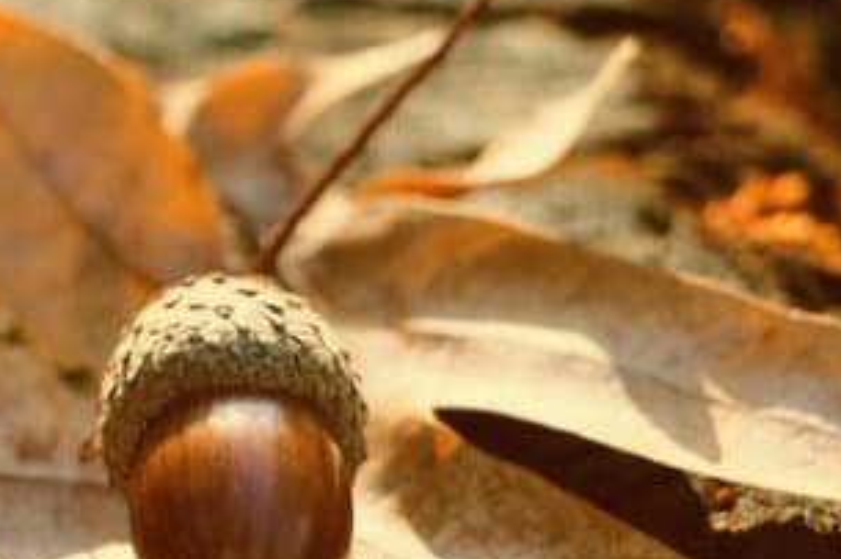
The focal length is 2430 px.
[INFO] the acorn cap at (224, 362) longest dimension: 14 mm.
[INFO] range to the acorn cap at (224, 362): 144 mm.
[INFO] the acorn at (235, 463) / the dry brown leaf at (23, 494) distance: 21 mm.
